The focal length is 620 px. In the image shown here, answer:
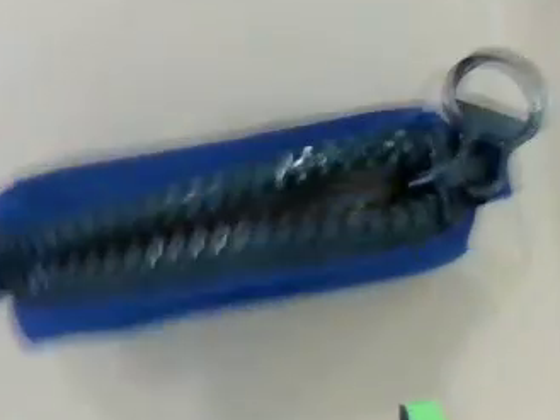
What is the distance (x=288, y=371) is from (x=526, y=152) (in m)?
0.17

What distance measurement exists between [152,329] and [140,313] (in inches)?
3.52

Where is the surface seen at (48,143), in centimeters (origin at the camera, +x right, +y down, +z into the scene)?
(-12.6, -3.8, 32.0)

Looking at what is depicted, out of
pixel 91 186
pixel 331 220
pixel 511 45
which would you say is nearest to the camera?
pixel 331 220

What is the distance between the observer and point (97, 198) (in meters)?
0.23

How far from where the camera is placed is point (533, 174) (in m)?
0.30

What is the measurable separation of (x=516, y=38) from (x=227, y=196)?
7.36 inches

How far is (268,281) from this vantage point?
219mm

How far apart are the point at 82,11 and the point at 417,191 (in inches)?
8.41

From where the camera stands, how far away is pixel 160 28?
1.033 ft

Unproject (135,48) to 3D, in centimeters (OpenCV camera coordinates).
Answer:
(-7.6, -8.7, 31.6)

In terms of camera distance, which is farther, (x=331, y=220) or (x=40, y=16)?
(x=40, y=16)

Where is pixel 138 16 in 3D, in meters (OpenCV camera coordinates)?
(-0.074, -0.106, 0.316)

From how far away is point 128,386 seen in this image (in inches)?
12.45

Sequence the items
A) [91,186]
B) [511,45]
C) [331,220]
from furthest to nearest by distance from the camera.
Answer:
[511,45] > [91,186] > [331,220]

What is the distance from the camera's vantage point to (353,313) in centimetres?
30.7

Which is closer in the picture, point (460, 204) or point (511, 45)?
point (460, 204)

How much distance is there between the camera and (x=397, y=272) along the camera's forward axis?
239 mm

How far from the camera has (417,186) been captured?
218 millimetres

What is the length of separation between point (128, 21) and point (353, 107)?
12.8cm

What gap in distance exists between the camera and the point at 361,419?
30.6 centimetres

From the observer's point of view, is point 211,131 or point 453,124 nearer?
point 453,124
